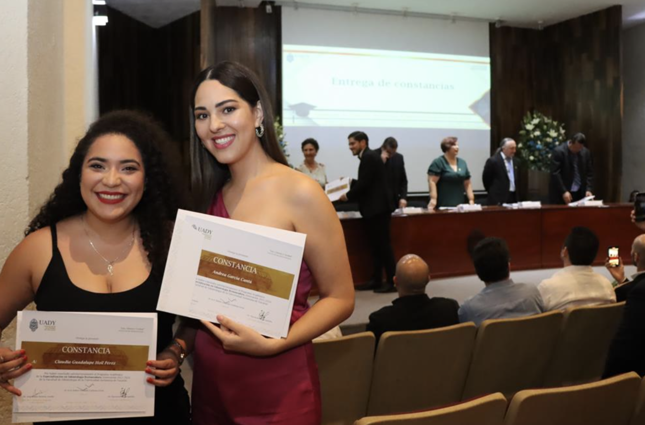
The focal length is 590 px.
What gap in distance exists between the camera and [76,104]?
117 inches

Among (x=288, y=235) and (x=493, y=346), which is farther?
(x=493, y=346)

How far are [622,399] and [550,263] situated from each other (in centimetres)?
577

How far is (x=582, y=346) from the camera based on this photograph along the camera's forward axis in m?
2.90

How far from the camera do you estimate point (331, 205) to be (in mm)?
1516

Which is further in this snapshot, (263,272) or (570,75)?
(570,75)

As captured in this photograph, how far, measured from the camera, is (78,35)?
2961 mm

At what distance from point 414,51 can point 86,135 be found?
8.88m

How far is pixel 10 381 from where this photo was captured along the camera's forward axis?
138 centimetres

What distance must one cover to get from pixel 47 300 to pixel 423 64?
29.9 feet

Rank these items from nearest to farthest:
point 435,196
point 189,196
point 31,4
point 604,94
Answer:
point 189,196 → point 31,4 → point 435,196 → point 604,94

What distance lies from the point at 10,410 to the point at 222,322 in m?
1.13

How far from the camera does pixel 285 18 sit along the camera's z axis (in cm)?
903

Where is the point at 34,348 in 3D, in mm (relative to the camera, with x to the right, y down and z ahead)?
(-660, 311, 1354)

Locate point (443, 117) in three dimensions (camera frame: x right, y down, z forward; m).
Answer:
(2.04, -1.59, 9.96)

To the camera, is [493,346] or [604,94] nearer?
[493,346]

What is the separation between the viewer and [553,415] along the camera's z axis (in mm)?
1641

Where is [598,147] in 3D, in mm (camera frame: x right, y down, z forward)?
(4755, -1118, 10180)

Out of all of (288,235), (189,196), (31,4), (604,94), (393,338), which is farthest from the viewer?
(604,94)

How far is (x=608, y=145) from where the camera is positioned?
10.0 m

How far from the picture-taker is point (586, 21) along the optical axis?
10.2m

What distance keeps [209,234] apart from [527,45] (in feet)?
35.5

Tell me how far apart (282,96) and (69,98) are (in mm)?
6163
